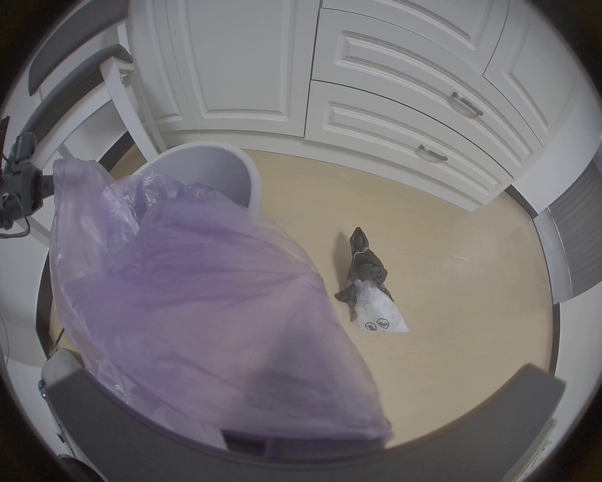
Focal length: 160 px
measured depth of the point at (376,266): 26.4 centimetres
depth at the point at (389,109): 31.8 centimetres
the point at (434,188) depth estimate: 49.8 centimetres
